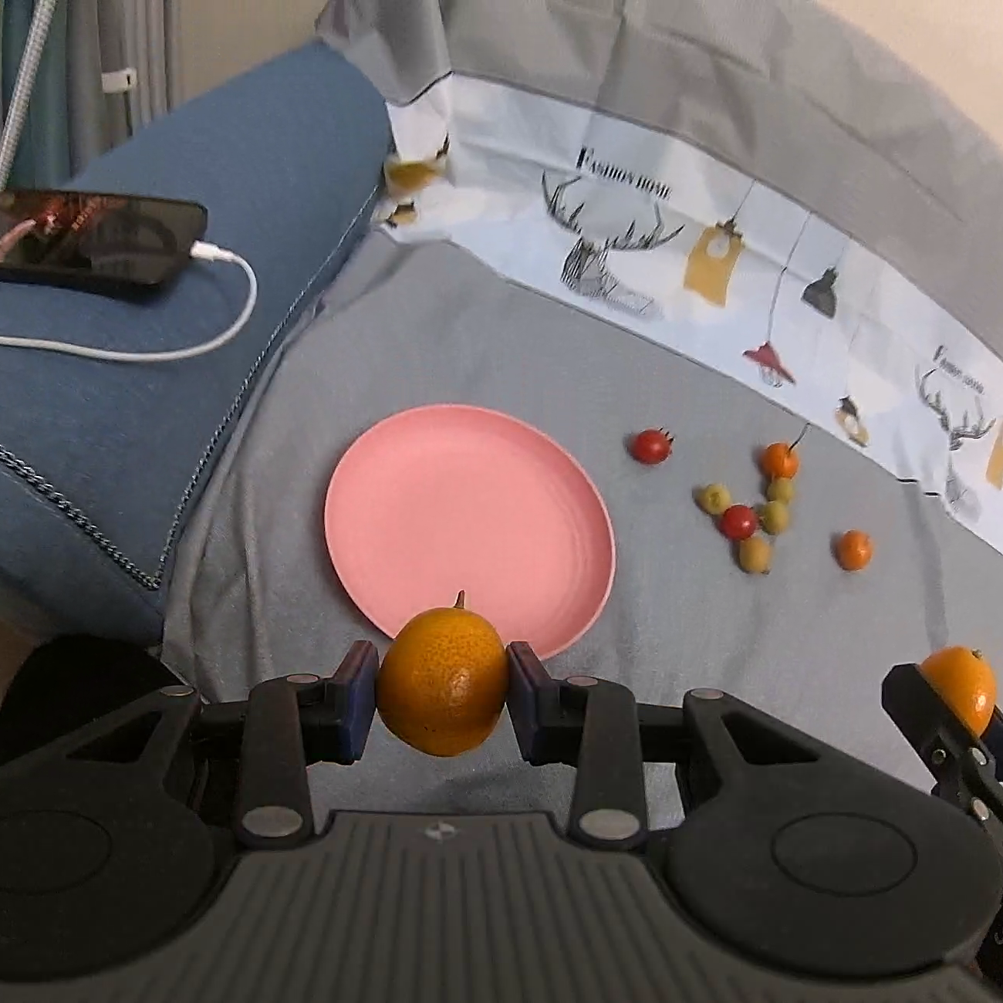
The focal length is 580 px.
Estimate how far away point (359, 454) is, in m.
0.38
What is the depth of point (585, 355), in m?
0.53
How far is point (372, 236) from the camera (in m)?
0.54
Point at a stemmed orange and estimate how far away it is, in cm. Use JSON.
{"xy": [441, 680], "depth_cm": 13.1}
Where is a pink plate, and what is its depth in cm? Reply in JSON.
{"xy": [468, 533], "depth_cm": 39.0}
